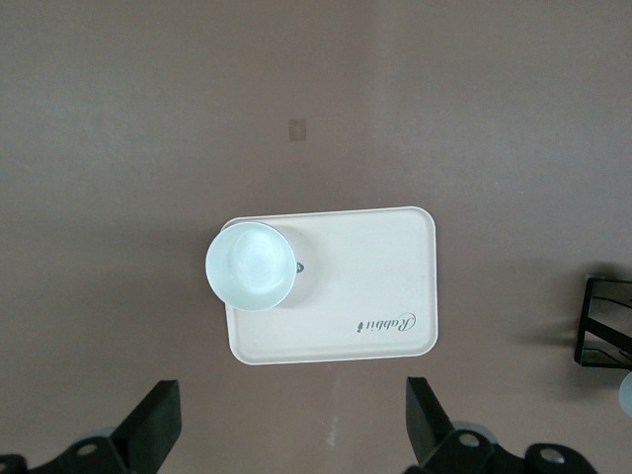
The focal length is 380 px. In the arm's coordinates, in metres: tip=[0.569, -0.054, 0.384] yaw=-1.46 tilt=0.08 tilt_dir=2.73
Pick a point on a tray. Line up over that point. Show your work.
Tray: at (374, 257)
Going straight down, the gripper lands at: (322, 243)
Gap right in the image ≈ 0.075 m
Gap up in the image ≈ -0.021 m
Image right, in the arm's axes = (cos(yaw), sin(yaw)) = (cos(-1.46), sin(-1.46)) = (0.111, -0.994)
Image up, in the arm's axes = (-sin(yaw), cos(yaw)) = (0.994, 0.111)
Move = gap right × image right + gap up × image up = 0.075 × (0.111, -0.994) + (-0.021) × (0.994, 0.111) = (-0.013, -0.077) m
Target = tip + move = (0.569, -0.054) + (-0.013, -0.077) = (0.556, -0.131) m
Length of the move = √((-0.013)² + (-0.077)²) = 0.078 m
Lined up before moving (within 0.02 m)? 0.078 ≥ 0.02, so no
